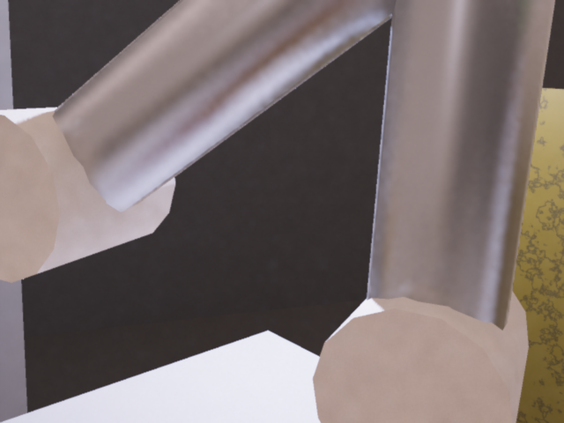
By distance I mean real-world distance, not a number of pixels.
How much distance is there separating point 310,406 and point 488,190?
1.207 feet

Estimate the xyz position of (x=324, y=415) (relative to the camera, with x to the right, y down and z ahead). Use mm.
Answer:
(23, 110, 325)

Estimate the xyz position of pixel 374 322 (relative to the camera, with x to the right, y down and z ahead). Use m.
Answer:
(0.046, 0.056, 0.303)

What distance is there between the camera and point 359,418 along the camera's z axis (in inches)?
12.46

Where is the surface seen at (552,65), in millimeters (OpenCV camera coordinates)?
(1569, -844, 3505)

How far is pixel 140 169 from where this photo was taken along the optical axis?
35.4cm

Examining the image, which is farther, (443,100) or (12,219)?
(12,219)

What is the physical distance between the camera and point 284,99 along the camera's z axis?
2918 mm

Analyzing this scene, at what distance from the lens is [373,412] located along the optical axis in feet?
1.025

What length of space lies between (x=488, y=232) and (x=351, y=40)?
0.122 meters

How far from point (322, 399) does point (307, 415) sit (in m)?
0.269

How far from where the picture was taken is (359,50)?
301.1cm

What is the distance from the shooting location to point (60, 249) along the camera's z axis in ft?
1.144

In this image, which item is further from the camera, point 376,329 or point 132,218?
point 132,218

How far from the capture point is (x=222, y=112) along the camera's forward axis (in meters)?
0.333

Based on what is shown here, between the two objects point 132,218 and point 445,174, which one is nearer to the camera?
point 445,174

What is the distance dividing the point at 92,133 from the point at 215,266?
2.670 m

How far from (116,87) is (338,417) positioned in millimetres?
216

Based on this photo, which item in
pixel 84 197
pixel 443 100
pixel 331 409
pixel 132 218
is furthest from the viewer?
pixel 132 218

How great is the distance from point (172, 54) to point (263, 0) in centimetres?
5.7

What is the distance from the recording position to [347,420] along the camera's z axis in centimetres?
32.0

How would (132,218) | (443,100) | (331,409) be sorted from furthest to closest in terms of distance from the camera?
(132,218)
(331,409)
(443,100)

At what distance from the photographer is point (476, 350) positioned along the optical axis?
283 mm
